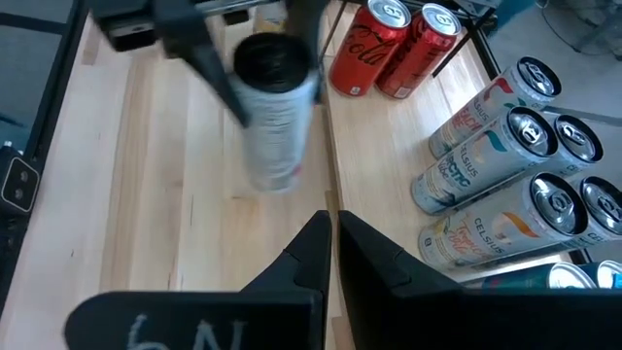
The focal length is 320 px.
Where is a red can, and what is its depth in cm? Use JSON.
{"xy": [376, 34], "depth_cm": 35.6}
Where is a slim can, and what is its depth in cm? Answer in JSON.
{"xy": [530, 217], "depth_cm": 24.7}
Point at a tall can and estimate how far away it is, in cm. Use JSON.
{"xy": [526, 87], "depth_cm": 32.0}
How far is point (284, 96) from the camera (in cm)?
20.1
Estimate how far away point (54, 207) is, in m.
0.32
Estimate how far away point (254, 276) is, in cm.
35.0
